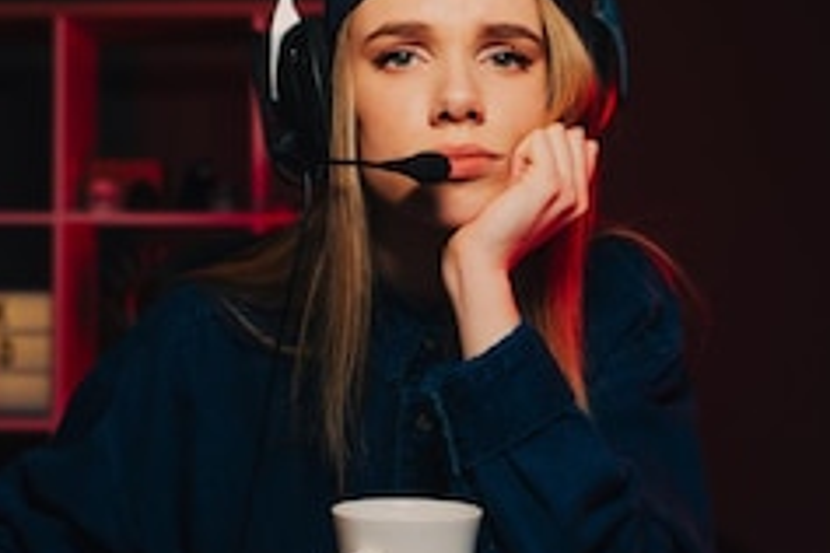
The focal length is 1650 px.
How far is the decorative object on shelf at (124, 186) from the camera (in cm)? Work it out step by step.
Opposite edges: (84, 184), (164, 185)
Physical size ≈ 16.4 cm
Size in pixels = √((164 - 84)² + (185 - 184)²) = 80 px
Distance from the camera = focal length · physical size / size in pixels = 1650 · 16.4 / 80 = 338.2 cm
